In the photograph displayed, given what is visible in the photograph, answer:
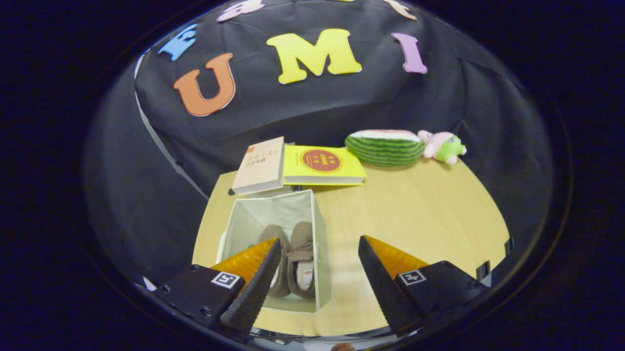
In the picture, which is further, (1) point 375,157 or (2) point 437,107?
(2) point 437,107

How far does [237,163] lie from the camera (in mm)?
737

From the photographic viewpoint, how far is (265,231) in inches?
15.46

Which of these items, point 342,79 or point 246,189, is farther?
point 342,79

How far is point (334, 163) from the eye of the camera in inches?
20.19

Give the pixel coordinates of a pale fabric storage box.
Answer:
(320,244)

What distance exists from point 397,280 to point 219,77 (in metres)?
0.804

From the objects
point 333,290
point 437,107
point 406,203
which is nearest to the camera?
point 333,290

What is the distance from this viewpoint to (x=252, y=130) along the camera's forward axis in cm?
62.9

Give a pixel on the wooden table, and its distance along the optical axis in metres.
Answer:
[415,219], 0.363 metres

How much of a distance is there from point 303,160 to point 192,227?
85.0 centimetres

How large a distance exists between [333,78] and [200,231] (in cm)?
88.5

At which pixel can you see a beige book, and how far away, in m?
[259,166], 0.497 m

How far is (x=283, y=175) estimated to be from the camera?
0.437 metres

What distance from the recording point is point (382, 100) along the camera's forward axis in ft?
1.886

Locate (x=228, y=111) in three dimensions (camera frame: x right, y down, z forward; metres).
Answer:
(-0.388, -0.332, 0.547)

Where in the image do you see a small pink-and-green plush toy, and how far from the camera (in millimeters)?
(443,146), 414 millimeters

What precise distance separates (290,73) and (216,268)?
0.674m

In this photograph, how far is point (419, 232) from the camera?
0.330 meters

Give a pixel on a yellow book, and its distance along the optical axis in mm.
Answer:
(322, 165), 495 mm

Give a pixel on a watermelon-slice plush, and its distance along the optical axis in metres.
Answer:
(385, 146), 0.461 metres

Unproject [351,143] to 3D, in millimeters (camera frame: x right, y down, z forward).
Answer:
(123, -142, 544)

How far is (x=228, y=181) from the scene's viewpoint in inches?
26.55
